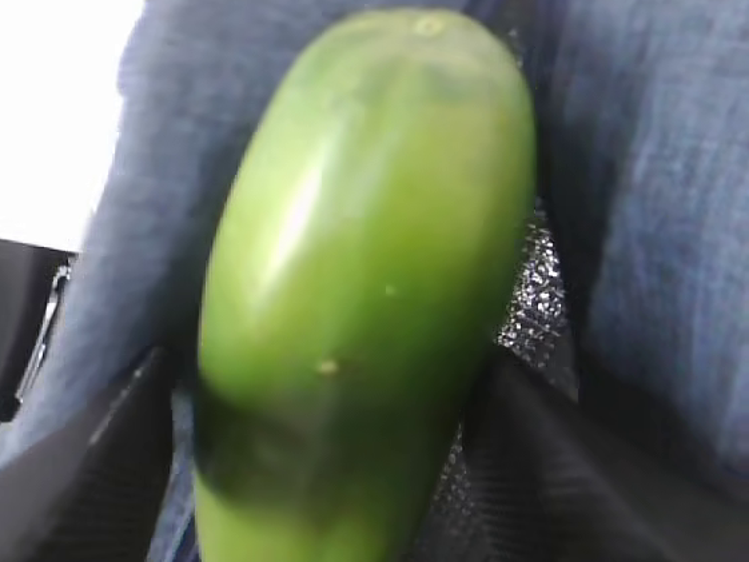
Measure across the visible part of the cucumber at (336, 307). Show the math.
Actual size ≈ 4.5 cm
Opposite edges: (208, 273), (487, 348)
Apparent size = √((487 - 208)² + (348 - 273)²) = 289 px
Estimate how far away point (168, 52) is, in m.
0.107
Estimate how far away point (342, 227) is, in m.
0.085
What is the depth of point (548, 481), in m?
0.086
